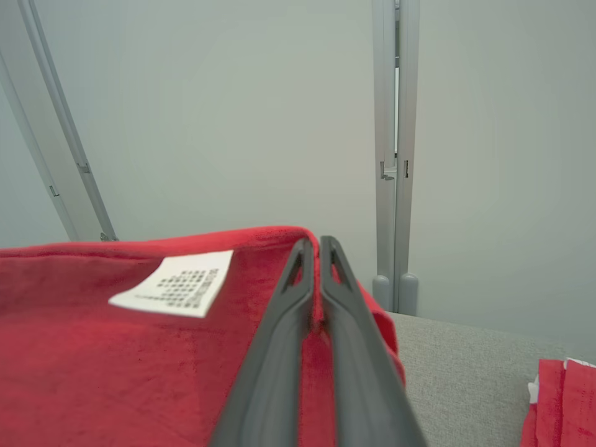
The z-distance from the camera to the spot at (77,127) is 0.947 m.
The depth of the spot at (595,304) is 0.523 m.
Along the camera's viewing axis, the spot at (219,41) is 0.626 m out.
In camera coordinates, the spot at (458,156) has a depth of 0.529 m.
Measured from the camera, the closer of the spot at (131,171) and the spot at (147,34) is the spot at (147,34).
